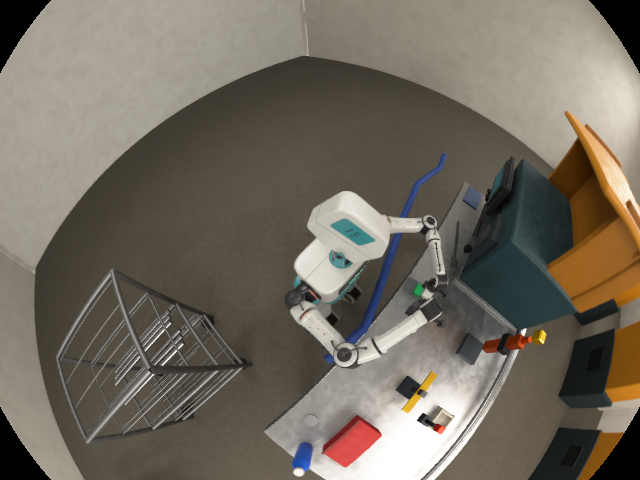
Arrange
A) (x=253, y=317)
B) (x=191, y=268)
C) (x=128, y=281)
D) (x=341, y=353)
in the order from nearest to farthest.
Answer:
(x=341, y=353), (x=128, y=281), (x=253, y=317), (x=191, y=268)

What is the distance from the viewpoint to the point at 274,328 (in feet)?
6.155

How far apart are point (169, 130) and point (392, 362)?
6060 mm

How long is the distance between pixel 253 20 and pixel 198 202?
20.518 ft

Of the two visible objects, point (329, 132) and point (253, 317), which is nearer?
point (253, 317)

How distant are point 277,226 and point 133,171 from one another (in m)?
3.929

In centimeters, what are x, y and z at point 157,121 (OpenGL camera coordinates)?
(-451.9, 329.6, -421.4)

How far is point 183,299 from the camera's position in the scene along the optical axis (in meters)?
2.022

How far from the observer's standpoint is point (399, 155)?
292.9 cm

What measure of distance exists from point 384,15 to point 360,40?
1214 millimetres

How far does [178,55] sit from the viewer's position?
3.346 metres

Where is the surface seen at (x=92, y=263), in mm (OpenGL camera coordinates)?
(-3988, -412, -2289)

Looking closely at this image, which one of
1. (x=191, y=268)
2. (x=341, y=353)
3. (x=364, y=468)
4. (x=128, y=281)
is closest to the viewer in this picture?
(x=341, y=353)

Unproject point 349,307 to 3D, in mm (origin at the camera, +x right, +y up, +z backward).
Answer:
(275, -628, -1945)

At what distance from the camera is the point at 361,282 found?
205.6cm

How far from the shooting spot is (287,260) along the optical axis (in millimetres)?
2206

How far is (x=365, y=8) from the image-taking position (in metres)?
3.442

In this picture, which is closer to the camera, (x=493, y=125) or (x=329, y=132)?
(x=329, y=132)

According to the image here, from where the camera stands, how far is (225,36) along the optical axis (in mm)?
3838

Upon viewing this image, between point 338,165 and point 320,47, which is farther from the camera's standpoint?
point 320,47

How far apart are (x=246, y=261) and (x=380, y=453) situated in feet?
6.777

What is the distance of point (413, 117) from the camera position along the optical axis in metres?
3.515

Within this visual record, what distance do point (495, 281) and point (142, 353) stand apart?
5.616ft
